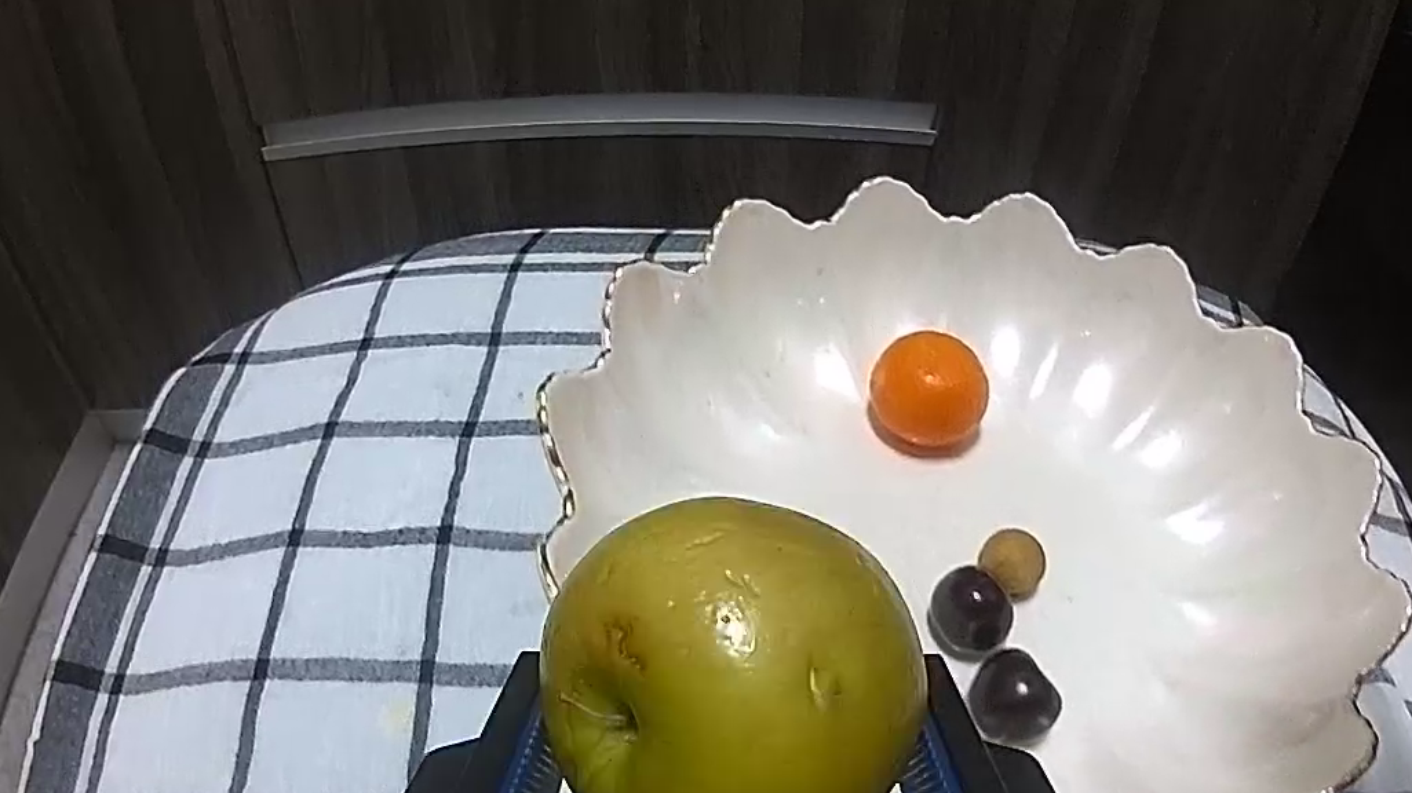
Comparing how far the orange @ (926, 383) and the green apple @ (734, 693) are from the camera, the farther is the orange.
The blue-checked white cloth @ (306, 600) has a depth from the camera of 26.8 centimetres.
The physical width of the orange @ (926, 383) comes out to 4.4 centimetres.
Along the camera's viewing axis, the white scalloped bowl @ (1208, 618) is 26.4 centimetres out.
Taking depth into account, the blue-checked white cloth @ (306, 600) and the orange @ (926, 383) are 23.4 centimetres apart.
